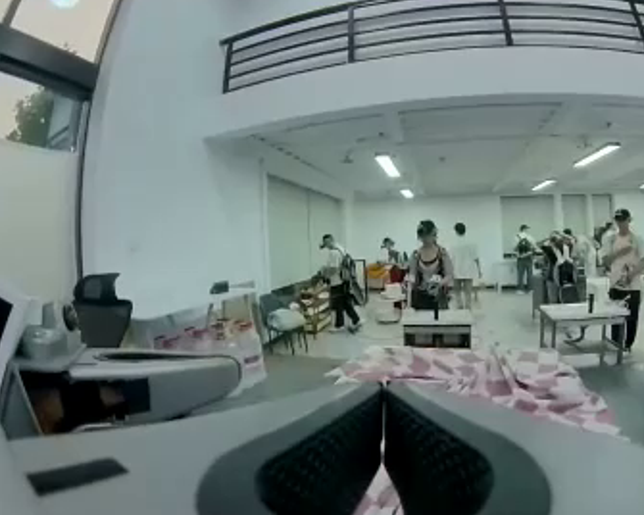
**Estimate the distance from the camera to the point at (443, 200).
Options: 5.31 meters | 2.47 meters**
5.31 meters

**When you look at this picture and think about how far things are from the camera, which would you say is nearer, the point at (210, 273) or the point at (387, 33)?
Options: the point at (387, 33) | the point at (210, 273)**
the point at (387, 33)

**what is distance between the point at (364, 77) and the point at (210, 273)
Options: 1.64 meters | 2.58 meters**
2.58 meters

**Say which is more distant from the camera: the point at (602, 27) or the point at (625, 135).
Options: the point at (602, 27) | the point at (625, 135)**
the point at (625, 135)

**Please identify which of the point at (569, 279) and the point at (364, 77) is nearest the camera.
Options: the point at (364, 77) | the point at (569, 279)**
the point at (364, 77)

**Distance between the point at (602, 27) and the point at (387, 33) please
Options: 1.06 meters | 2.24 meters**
2.24 meters

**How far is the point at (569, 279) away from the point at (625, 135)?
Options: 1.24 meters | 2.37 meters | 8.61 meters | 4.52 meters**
2.37 meters

